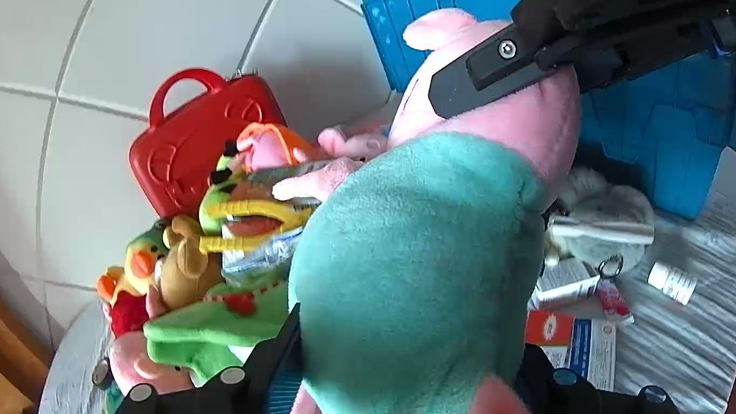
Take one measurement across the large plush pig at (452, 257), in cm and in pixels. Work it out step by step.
Real size ≈ 7.4 cm
Opposite edges: (303, 235), (539, 270)
Apparent size = sqrt((539 - 303)^2 + (270 - 235)^2) = 239 px
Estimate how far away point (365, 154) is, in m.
0.40
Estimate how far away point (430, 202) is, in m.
0.09
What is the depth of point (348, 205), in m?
0.10
